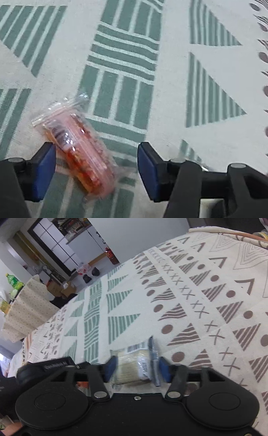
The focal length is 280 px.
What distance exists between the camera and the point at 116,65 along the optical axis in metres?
0.21

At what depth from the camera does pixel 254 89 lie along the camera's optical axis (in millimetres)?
266

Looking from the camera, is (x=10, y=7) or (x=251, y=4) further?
(x=251, y=4)

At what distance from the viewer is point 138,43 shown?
8.83 inches

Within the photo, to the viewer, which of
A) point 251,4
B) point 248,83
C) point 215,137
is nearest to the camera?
point 215,137

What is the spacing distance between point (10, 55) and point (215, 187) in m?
0.15

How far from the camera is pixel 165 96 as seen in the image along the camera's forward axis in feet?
0.70

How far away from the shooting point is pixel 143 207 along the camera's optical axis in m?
0.17

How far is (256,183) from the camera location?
0.09 meters

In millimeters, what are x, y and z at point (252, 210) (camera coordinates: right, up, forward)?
(34, -29, 69)

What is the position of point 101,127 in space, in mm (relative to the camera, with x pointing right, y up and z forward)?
(-21, -13, 182)

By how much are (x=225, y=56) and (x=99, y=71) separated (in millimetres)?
138

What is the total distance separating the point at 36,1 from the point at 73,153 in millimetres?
124

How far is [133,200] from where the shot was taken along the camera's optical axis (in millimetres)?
170

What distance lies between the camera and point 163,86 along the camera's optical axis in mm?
217

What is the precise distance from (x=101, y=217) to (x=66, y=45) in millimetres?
122

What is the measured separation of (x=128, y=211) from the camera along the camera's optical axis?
0.547 ft

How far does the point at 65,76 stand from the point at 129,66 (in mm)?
52

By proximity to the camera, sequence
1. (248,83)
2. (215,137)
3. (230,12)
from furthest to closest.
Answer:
(230,12), (248,83), (215,137)

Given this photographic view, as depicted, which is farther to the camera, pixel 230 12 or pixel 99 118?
pixel 230 12

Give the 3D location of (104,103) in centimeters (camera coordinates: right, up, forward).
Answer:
(-2.1, 0.4, 19.1)

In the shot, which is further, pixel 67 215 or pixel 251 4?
pixel 251 4

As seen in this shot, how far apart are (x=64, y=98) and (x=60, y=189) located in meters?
0.06
